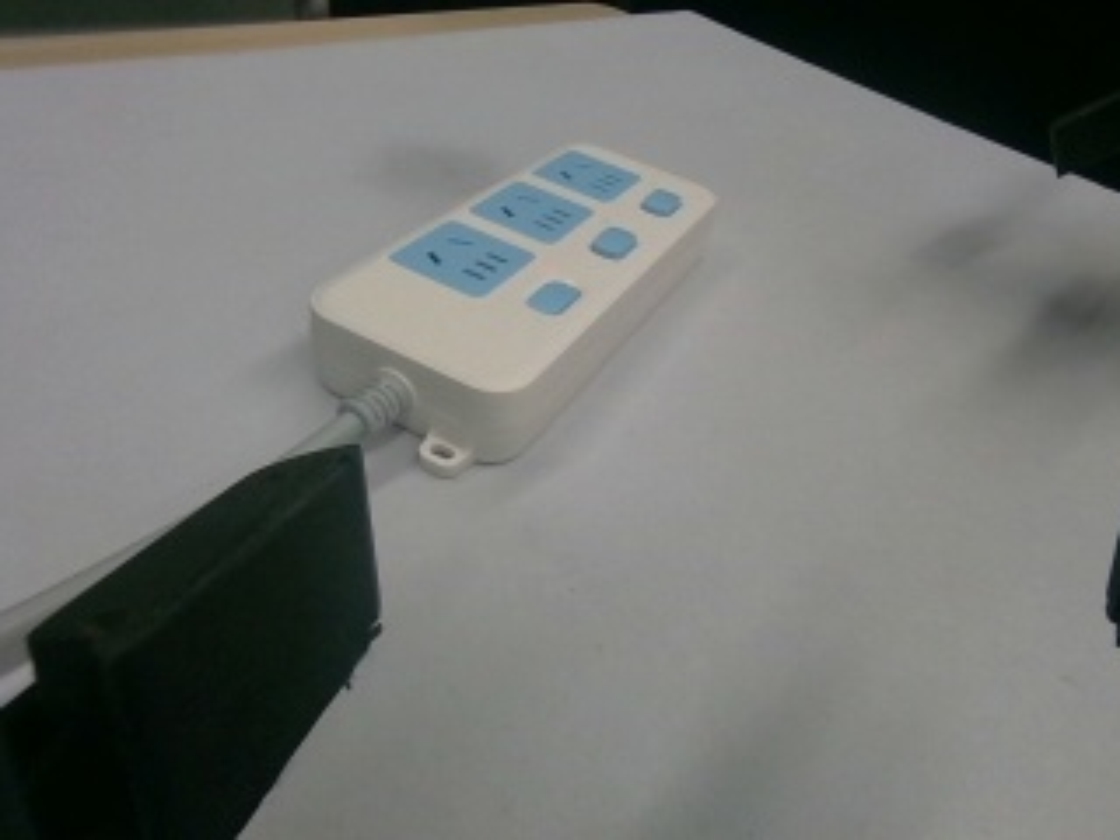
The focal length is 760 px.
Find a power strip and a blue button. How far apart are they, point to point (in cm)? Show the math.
Power strip: pixel (498, 302), depth ≈ 22.7 cm
Blue button: pixel (614, 243), depth ≈ 26.3 cm
Difference in the image plane ≈ 4.1 cm
Depth difference = 26.3 - 22.7 = 3.6 cm
Straight-line distance = √(difference in the image plane² + depth difference²) = √(4.1² + 3.6²) = 5.5 cm
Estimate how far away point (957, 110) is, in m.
0.632
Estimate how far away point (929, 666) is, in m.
0.199
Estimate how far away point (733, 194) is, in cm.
38.9
